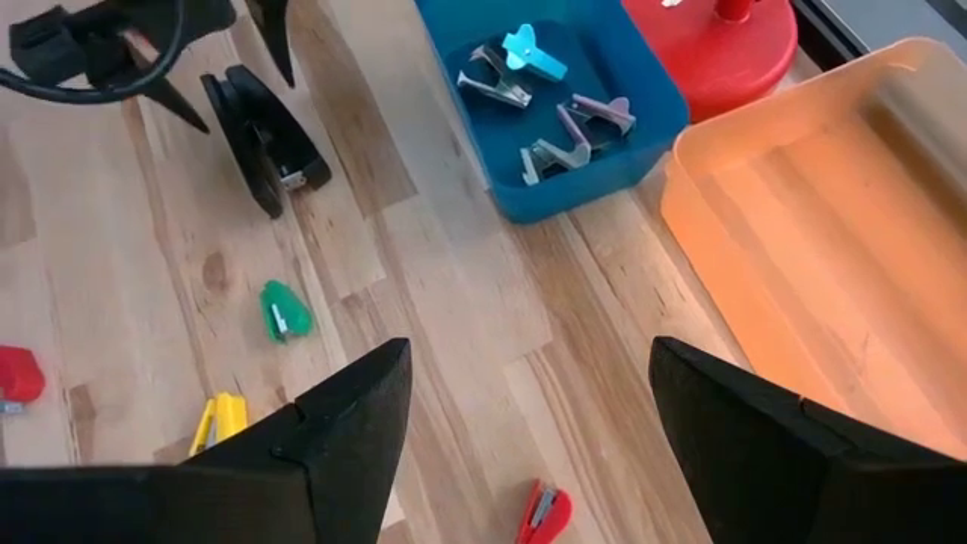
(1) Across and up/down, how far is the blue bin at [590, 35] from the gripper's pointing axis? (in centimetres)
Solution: The in-plane displacement from the gripper axis to the blue bin at [590, 35] amounts to 6.3 cm right and 9.5 cm up.
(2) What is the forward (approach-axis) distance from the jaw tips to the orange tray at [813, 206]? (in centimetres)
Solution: Moving straight along its axis, the tool tip reaches the level of the orange tray at [813, 206] after 23.3 cm.
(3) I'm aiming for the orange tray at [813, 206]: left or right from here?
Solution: To line up with the orange tray at [813, 206], the gripper must shift right.
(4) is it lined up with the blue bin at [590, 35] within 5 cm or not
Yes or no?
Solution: No
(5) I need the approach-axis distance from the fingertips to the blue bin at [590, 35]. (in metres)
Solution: Along where the gripper points, the separation between its tips and the blue bin at [590, 35] is 0.319 m.
